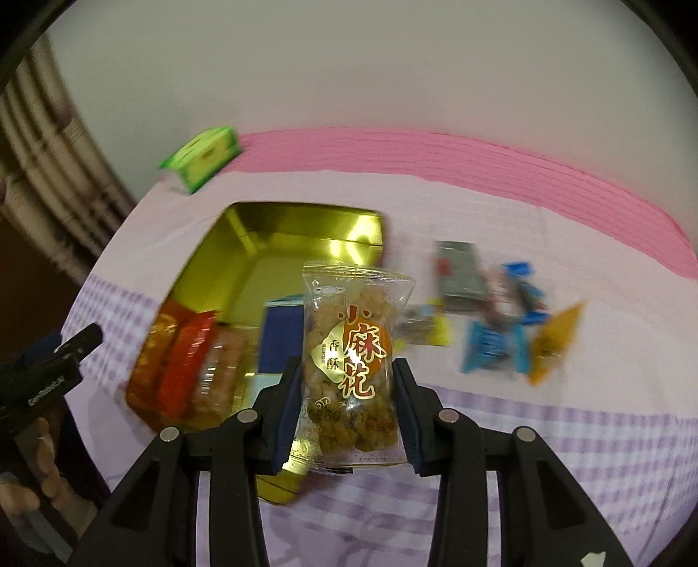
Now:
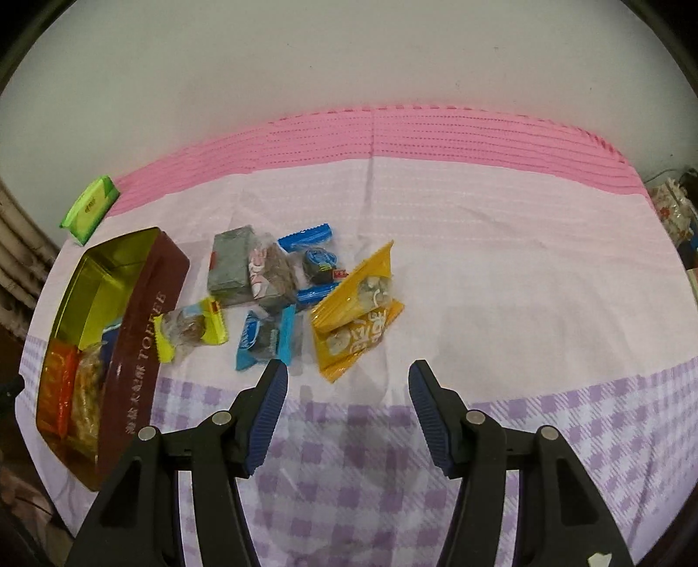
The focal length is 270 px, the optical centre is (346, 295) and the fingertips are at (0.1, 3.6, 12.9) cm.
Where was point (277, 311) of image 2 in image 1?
[506, 326]
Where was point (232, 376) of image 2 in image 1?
[455, 377]
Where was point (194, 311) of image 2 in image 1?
[427, 311]
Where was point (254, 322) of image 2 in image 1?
[495, 334]
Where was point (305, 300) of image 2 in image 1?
[525, 322]
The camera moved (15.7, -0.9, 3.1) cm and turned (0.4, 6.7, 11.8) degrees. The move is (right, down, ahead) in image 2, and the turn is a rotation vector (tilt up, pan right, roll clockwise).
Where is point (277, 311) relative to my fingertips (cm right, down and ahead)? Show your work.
In image 1: (506, 326)
Lens distortion: too large to triangulate
Depth ≈ 17.6 cm
Right of the camera = (x - centre x) * depth / focal length = (277 - 346) * 17.6 / 270 = -4.5 cm
Down from the camera = (y - centre y) * depth / focal length = (311 - 295) * 17.6 / 270 = 1.0 cm
From the fingertips = (right, down, depth) - fingertips = (-4.5, 1.0, 17.6) - (0.1, 3.6, 12.9) = (-4.6, -2.6, 4.7) cm
Would the fingertips close on that exact spot? no
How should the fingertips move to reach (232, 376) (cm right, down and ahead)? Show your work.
In image 1: (455, 377)
Lens distortion: too large to triangulate
Depth ≈ 17.2 cm
Right of the camera ≈ -8.0 cm
Down from the camera ≈ 5.7 cm
From the fingertips = (right, down, depth) - fingertips = (-8.0, 5.7, 17.2) - (0.1, 3.6, 12.9) = (-8.1, 2.1, 4.3) cm
Would the fingertips close on that exact spot? no
